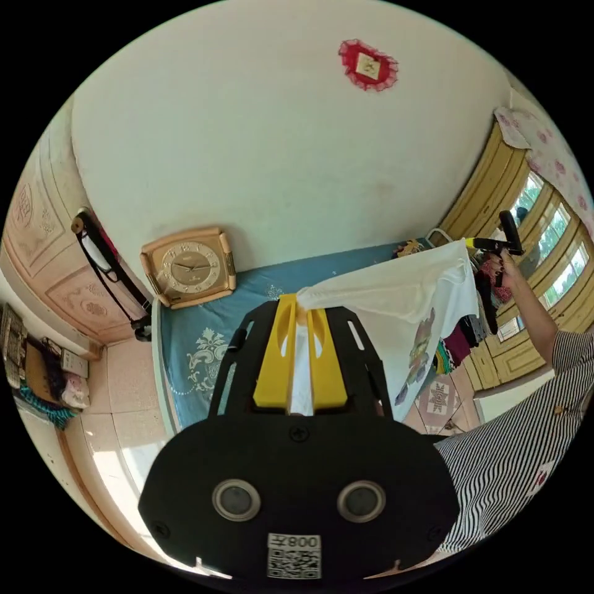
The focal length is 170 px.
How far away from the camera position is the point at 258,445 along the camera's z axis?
1.69 inches

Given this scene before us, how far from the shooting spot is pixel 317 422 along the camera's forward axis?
0.050 m

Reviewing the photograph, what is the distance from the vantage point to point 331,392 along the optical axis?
0.213 feet

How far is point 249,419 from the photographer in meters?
0.050

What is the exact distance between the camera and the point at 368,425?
0.156 ft

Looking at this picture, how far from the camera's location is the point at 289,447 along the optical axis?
0.139 feet

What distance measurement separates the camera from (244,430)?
4.7 centimetres
